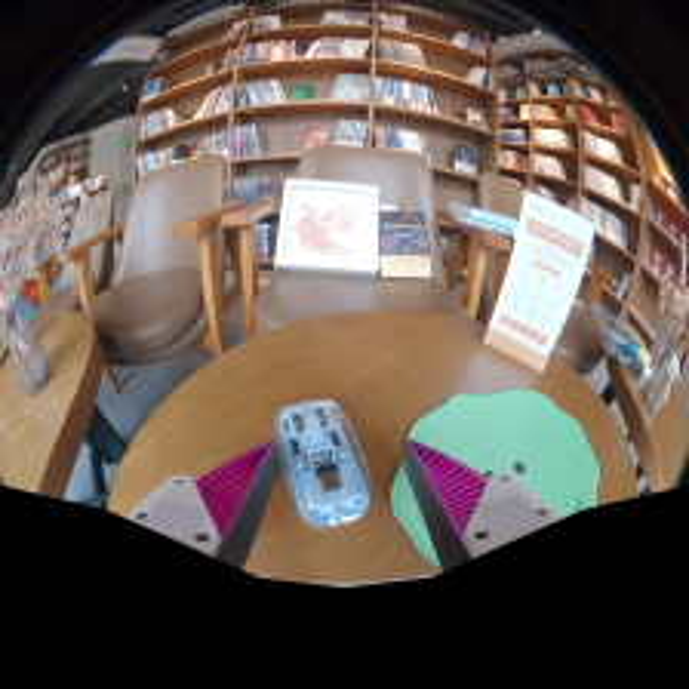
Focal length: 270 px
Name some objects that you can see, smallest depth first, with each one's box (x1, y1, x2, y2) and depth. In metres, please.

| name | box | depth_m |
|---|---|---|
| green mouse pad | [391, 391, 600, 566] | 0.219 |
| white menu sign | [486, 191, 594, 369] | 0.237 |
| wooden side table | [108, 311, 637, 581] | 0.294 |
| brown leather chair | [80, 154, 228, 366] | 0.562 |
| white framed picture | [274, 178, 378, 274] | 0.747 |
| dark blue book | [378, 212, 431, 277] | 0.753 |
| brown leather chair | [255, 145, 461, 332] | 0.765 |
| dark blue book | [455, 145, 477, 172] | 1.406 |

